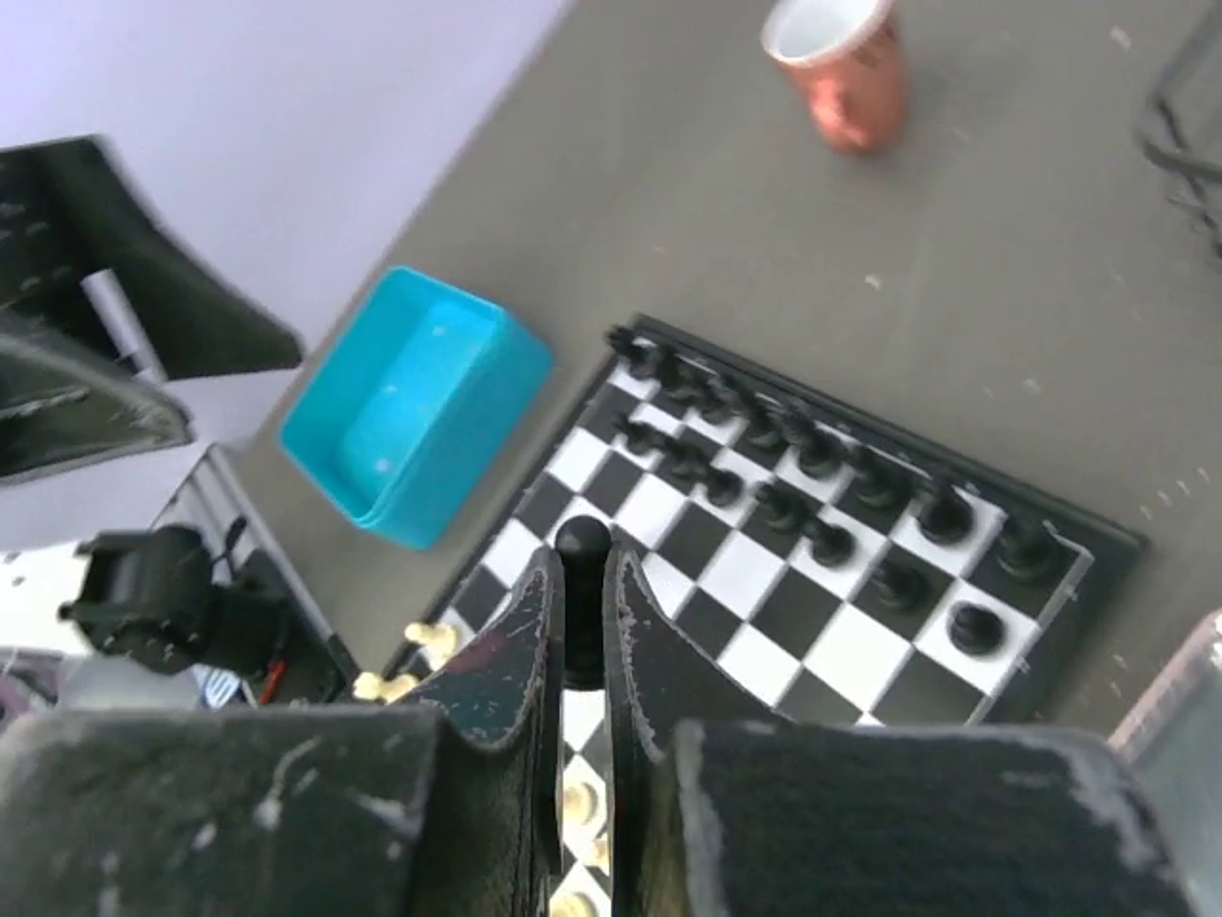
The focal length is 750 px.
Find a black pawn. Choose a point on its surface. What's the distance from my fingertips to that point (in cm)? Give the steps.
Where the fingertips would meet: at (591, 566), depth ≈ 14.9 cm
Black pawn: at (978, 629), depth ≈ 30.6 cm
Ahead = object depth − fingertip depth = 30.6 − 14.9 = 15.7 cm
Right of the fingertips ≈ 15.5 cm
Down from the fingertips ≈ 4.8 cm
Straight-line distance = √(ahead² + right² + down²) = √(15.7² + 15.5² + 4.8²) = 22.6 cm
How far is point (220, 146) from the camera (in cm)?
69.6
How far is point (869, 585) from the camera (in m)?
0.343
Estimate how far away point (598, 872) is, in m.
0.063
